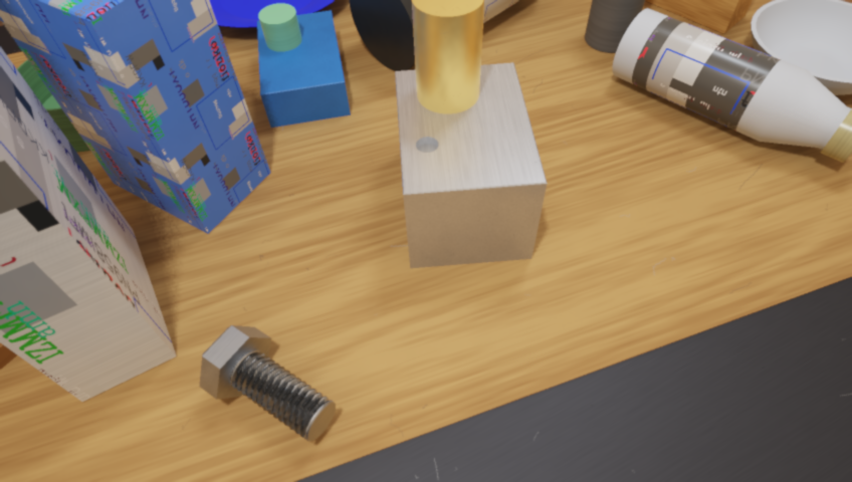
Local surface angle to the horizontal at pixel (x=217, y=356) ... 0°
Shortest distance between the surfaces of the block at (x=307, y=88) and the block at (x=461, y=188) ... 5.1 centimeters
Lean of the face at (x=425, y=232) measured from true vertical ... 0°
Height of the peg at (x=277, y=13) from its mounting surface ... 2.1 centimeters
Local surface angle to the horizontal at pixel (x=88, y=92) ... 90°
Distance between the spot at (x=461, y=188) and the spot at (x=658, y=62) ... 18.5 centimeters
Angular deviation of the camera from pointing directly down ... 37°
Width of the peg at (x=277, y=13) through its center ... 2.5 centimeters
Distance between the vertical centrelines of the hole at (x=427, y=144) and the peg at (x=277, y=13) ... 17.3 centimeters
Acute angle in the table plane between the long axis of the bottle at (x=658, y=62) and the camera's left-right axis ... 42°
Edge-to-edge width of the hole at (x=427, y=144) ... 1.1 centimeters
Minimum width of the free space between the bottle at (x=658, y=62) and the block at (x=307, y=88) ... 17.9 centimeters
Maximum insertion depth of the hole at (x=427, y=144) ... 0.5 centimeters
